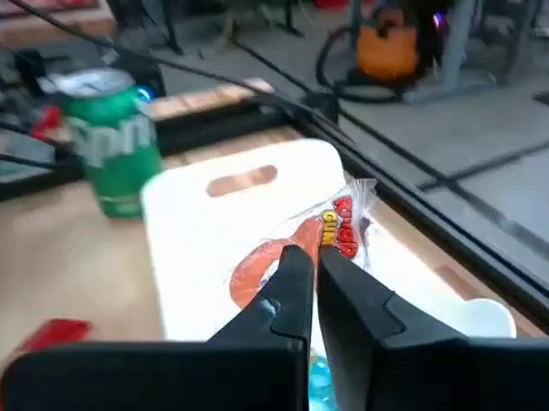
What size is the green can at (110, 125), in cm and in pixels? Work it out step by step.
Real span ≈ 12.6 cm
Opposite edges: (91, 70), (141, 215)
Span in the image = √((141 - 91)² + (215 - 70)²) = 153 px
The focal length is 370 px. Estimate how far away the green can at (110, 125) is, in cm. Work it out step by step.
Distance = focal length · real span / span in the image = 370 · 12.6 / 153 = 30.5 cm
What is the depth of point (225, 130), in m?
0.450
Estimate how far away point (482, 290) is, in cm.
26.3
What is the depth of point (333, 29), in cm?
393.2
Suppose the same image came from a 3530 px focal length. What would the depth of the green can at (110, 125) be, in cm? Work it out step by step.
Distance = focal length · real span / span in the image = 3530 · 12.6 / 153 = 290.7 cm
